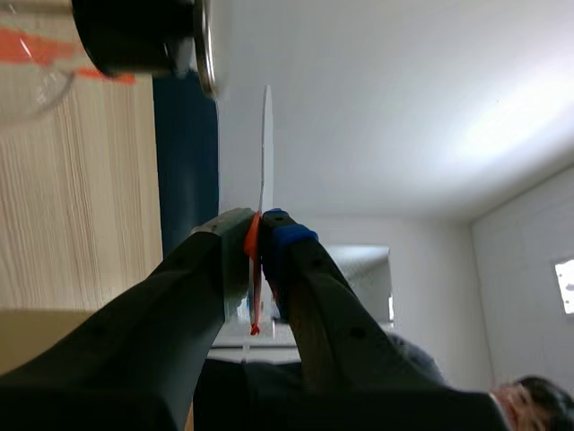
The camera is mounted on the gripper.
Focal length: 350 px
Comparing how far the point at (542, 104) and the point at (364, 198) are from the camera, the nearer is the point at (542, 104).
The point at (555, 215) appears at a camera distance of 2.04 metres.
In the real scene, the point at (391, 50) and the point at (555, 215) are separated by 1.58 metres, point to point.
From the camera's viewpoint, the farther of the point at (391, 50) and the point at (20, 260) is the point at (391, 50).
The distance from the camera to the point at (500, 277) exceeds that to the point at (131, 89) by 2.08 metres.
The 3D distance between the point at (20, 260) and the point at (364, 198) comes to 2.33 metres.
